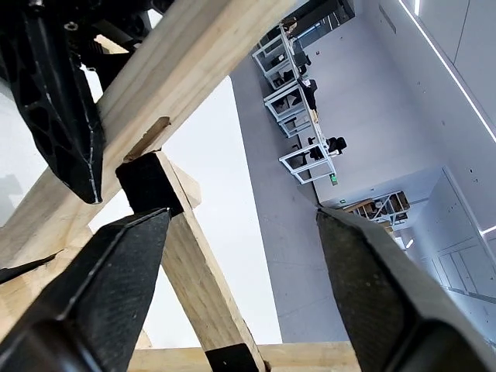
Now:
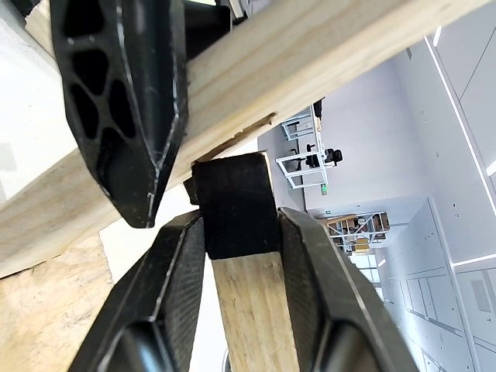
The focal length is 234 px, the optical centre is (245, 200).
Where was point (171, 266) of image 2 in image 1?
on the gripper
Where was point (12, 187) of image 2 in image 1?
hidden
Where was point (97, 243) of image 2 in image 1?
hidden
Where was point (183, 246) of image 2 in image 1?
on the gripper
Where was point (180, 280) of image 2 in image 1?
on the gripper
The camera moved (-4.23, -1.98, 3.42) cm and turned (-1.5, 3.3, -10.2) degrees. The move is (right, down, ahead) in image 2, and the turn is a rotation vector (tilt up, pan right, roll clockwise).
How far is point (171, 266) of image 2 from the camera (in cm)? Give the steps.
Match in image 1: it moves with the camera, so can't triangulate
Depth by eye ≈ 6.1 cm
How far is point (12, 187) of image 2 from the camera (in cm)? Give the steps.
Match in image 1: hidden, so can't triangulate
Depth by eye ≈ 14.0 cm
